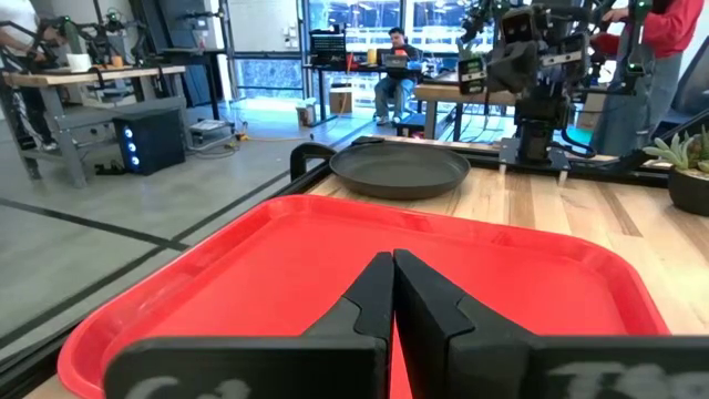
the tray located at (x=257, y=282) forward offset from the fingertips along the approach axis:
23.0cm
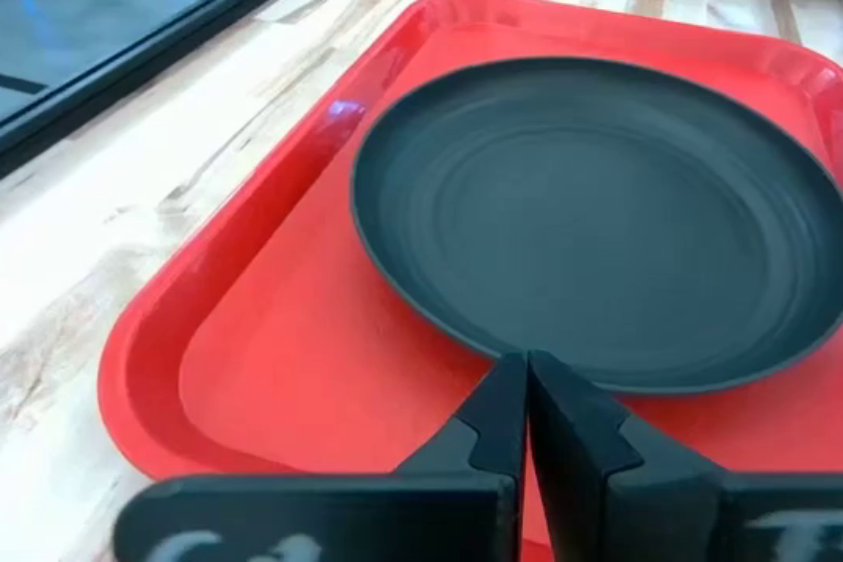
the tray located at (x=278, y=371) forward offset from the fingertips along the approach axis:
9.7cm
